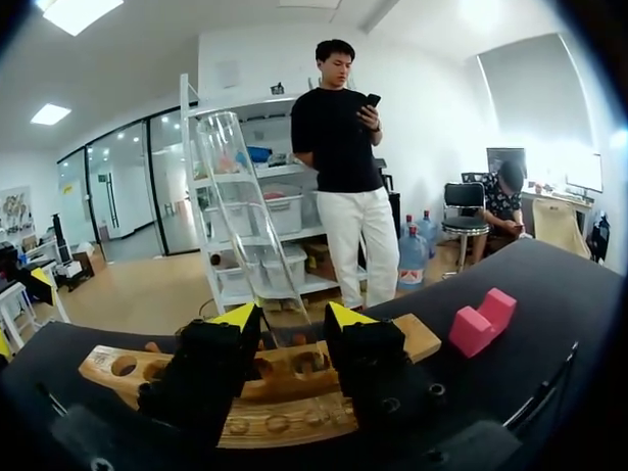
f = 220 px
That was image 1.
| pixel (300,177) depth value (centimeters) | 174.9 |
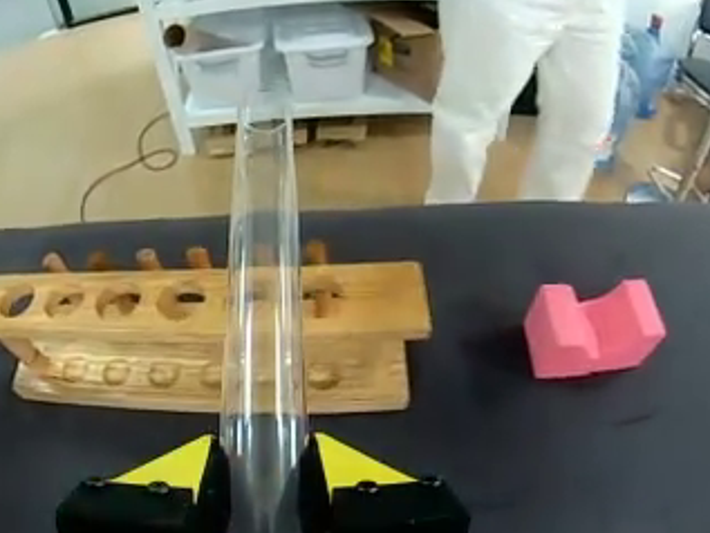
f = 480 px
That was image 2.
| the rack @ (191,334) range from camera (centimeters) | 18.5 |
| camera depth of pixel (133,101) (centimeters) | 189.6 |
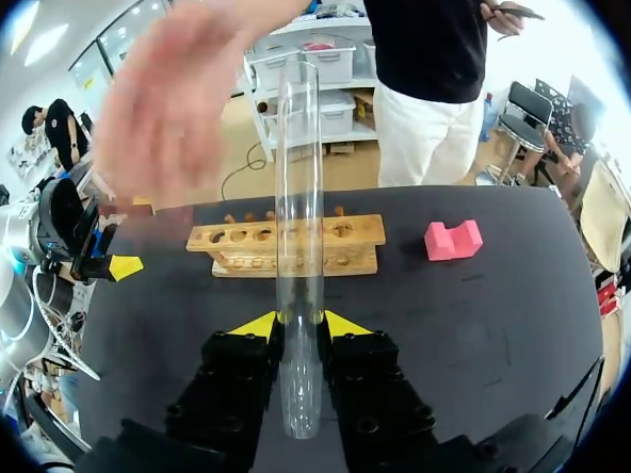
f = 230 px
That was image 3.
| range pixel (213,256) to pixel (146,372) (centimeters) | 23.8 |
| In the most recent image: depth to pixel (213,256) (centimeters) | 29.1 |
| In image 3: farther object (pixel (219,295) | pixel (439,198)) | pixel (439,198) |
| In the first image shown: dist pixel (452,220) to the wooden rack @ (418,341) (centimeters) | 149.9 |
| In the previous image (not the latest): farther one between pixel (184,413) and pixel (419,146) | pixel (419,146) |
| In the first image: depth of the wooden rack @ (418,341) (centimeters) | 10.2 |
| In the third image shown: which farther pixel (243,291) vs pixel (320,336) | pixel (243,291) |
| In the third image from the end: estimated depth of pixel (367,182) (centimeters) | 105.2 |
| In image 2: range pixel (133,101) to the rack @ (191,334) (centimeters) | 209.8 |
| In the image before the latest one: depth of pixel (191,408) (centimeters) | 24.5 |
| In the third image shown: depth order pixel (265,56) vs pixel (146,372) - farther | pixel (265,56) |
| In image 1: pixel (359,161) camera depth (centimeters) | 101.8 |
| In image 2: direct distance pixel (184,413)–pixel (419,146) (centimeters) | 150.2 |
